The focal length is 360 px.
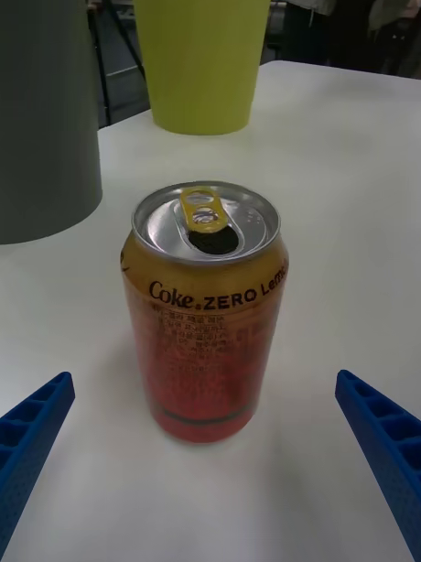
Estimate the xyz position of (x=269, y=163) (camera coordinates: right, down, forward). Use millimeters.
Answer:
(77, -154, 470)

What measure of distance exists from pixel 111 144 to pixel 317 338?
16.00 inches

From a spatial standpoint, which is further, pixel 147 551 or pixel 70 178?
pixel 70 178

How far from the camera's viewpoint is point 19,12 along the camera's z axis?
22.6 cm

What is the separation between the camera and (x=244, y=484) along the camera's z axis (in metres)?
0.183

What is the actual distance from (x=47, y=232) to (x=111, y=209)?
0.234 ft

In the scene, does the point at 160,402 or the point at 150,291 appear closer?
the point at 150,291

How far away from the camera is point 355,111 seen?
25.37 inches

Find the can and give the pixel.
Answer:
(208,314)

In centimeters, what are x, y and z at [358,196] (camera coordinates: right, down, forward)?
(16.8, -9.7, 40.9)

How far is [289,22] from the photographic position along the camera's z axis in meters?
1.400

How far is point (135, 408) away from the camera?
211mm

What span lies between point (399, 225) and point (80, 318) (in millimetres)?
316

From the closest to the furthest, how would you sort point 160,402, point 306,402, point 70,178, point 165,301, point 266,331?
point 165,301 < point 266,331 < point 160,402 < point 306,402 < point 70,178

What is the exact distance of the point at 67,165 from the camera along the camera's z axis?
311 mm

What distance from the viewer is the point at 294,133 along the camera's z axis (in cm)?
55.5

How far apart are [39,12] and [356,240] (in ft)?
1.014

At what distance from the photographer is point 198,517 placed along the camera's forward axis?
0.171 metres
